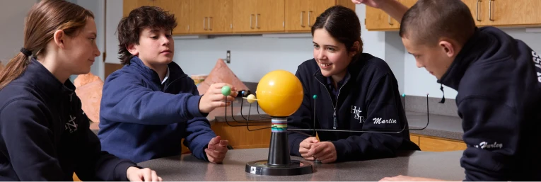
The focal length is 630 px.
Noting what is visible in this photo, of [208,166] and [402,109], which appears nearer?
[208,166]

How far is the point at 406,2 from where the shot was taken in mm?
3525

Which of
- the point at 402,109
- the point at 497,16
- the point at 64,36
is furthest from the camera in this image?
the point at 497,16

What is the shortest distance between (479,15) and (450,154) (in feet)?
4.58

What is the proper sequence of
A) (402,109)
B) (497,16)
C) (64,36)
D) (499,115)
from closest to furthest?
(499,115) < (64,36) < (402,109) < (497,16)

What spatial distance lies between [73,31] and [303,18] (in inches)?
103

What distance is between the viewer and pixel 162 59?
2146 mm

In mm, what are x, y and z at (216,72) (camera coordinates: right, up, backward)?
(-414, 140, -4777)

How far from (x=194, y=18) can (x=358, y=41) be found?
3233 millimetres

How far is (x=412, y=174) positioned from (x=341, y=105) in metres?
0.47

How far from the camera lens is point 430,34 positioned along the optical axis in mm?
1345

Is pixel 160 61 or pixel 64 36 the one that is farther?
pixel 160 61

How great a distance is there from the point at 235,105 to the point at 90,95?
3.68 ft

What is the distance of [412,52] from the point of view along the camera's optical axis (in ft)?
4.62

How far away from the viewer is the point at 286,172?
1.67 meters

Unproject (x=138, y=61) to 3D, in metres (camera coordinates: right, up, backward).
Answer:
(-0.45, 0.10, -2.13)

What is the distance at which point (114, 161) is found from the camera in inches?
69.2

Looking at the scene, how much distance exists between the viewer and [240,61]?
542 centimetres

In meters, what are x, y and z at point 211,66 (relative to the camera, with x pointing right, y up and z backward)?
(-0.54, 0.23, -5.72)

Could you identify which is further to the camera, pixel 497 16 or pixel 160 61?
pixel 497 16

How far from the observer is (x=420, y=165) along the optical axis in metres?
1.84

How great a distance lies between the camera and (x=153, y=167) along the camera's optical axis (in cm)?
182

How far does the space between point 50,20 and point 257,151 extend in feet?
2.65
